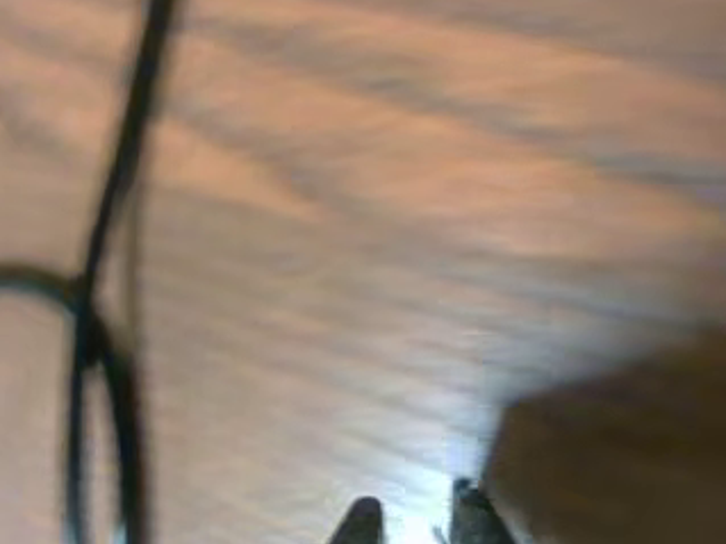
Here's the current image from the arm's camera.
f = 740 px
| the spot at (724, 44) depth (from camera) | 3.6 in. |
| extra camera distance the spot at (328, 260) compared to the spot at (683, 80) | 1.2 in. |
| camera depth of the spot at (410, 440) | 4.5 in. |
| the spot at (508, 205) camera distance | 4.2 in. |
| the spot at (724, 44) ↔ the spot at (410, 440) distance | 2.7 in. |
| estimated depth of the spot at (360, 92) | 4.7 in. |
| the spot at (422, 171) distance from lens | 4.5 in. |
